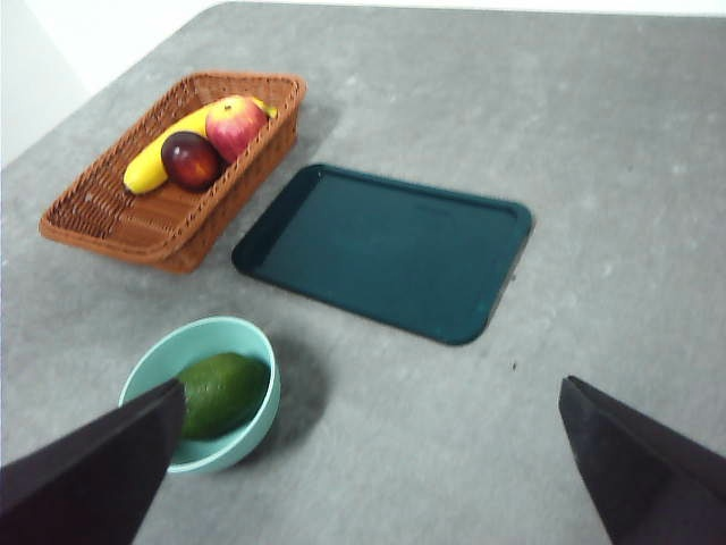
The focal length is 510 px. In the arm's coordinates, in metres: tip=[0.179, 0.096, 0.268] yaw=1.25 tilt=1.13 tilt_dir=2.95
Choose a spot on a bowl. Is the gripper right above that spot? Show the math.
Bowl: pixel (186, 342)
Spot straight below the gripper: below the image
Error right in the image: about -0.205 m
Error up in the image: about 0.177 m
Image right, in the arm's axes = (cos(yaw), sin(yaw)) = (cos(1.25), sin(1.25)) = (0.315, 0.949)
Image up, in the arm's axes = (-sin(yaw), cos(yaw)) = (-0.949, 0.315)
Move = error right * image right + error up * image up = -0.205 * (0.315, 0.949) + 0.177 * (-0.949, 0.315) = (-0.233, -0.139) m
Target = tip + move = (0.179, 0.096) + (-0.233, -0.139) = (-0.054, -0.043) m
Length of the move = sqrt((-0.233)^2 + (-0.139)^2) = 0.271 m
Lined up (within 0.02 m)? 0.271 >= 0.02, so no
